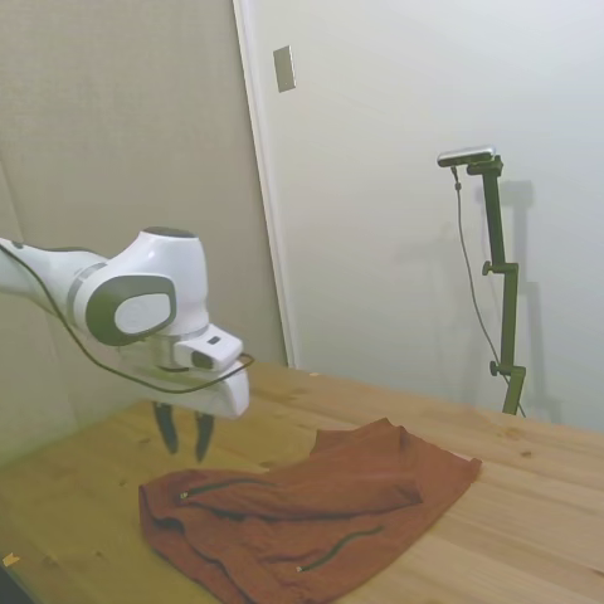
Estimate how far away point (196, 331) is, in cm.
64.1
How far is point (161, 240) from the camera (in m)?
0.587
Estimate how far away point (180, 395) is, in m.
0.689
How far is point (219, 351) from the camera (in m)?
0.635
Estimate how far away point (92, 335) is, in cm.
54.9
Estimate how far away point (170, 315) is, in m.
0.591
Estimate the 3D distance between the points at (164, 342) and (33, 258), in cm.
18.1
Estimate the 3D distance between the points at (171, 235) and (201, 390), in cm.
21.6
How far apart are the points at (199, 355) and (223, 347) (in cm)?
3.2
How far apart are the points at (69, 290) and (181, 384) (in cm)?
20.1
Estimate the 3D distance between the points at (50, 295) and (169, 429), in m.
0.262
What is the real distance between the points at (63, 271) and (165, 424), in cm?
27.3
